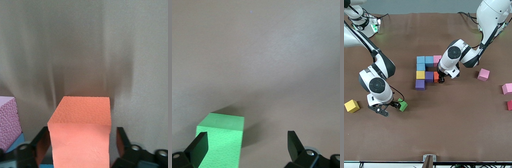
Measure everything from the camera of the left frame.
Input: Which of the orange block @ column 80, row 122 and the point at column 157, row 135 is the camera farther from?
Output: the point at column 157, row 135
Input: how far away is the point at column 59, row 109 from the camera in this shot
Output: 0.146 m
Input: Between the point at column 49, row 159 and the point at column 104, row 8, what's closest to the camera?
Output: the point at column 104, row 8
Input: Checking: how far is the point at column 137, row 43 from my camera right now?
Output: 0.150 m
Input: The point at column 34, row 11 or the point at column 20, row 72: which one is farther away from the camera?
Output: the point at column 20, row 72
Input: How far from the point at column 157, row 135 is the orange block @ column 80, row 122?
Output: 0.130 m
